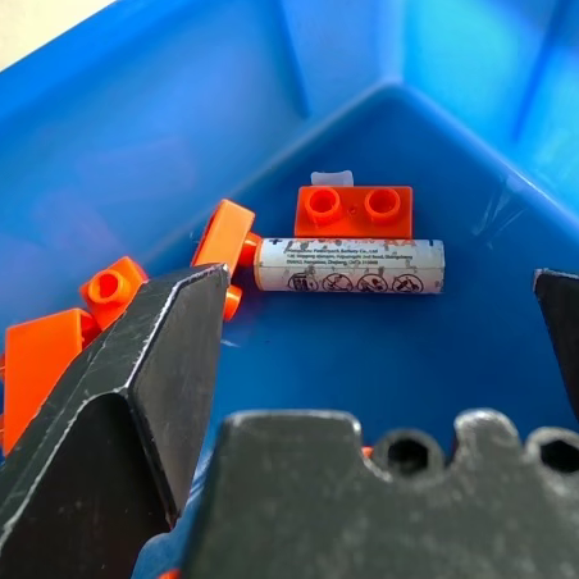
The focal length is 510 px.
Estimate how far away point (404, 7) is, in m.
0.154
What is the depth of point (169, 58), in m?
0.121
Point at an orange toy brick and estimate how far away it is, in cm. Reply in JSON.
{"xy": [329, 210], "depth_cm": 14.0}
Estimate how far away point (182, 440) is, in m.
0.071
